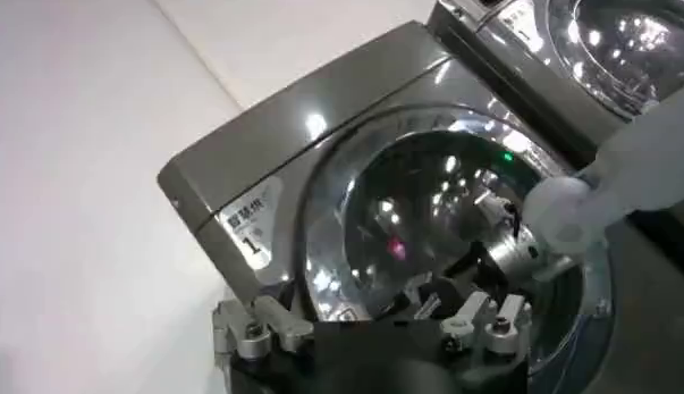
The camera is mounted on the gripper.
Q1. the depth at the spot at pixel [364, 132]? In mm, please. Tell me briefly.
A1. The spot at pixel [364, 132] sits 682 mm from the camera.

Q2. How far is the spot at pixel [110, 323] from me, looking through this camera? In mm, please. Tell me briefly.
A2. The spot at pixel [110, 323] lies at roughly 1173 mm from the camera.

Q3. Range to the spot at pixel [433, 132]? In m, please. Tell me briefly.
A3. The spot at pixel [433, 132] appears at a camera distance of 0.699 m.

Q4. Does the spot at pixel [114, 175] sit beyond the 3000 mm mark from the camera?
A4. No

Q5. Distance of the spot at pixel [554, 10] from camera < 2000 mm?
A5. Yes

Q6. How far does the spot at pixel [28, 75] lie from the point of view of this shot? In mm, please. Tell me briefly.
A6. The distance from the camera to the spot at pixel [28, 75] is 1459 mm.

